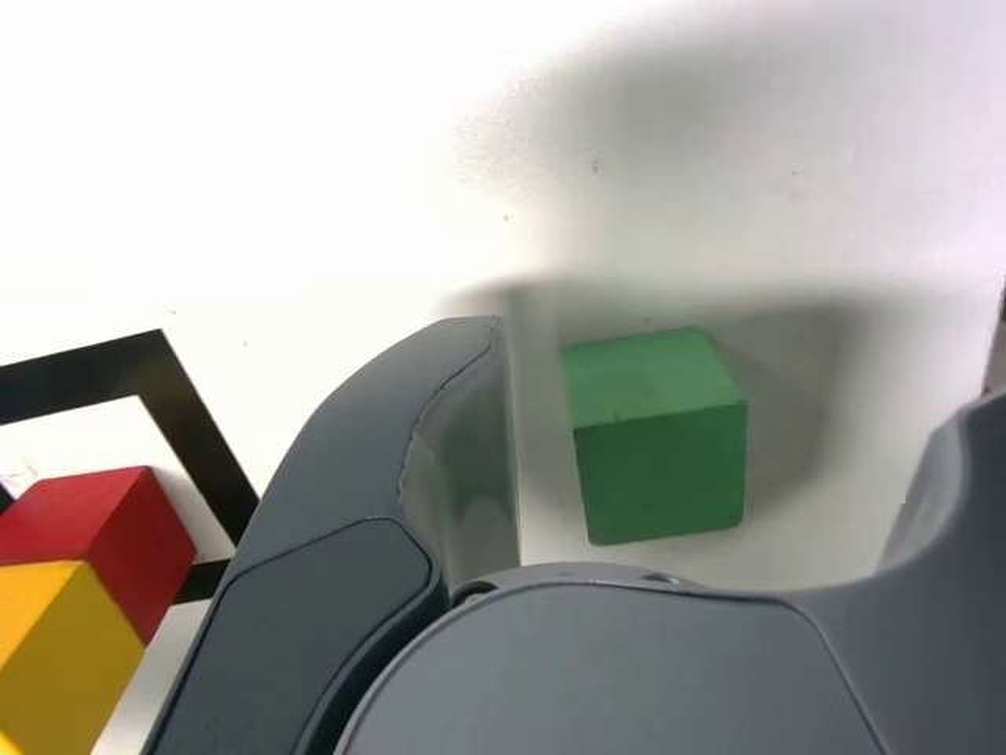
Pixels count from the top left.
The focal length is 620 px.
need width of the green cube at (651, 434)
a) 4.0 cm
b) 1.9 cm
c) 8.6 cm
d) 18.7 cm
a) 4.0 cm
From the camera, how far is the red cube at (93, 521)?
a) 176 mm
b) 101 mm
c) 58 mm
a) 176 mm
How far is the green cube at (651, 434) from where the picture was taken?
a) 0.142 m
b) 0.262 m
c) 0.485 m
a) 0.142 m
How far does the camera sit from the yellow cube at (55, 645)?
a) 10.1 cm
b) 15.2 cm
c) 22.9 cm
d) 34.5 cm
b) 15.2 cm
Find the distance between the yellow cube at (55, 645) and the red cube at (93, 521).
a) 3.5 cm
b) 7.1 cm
a) 3.5 cm
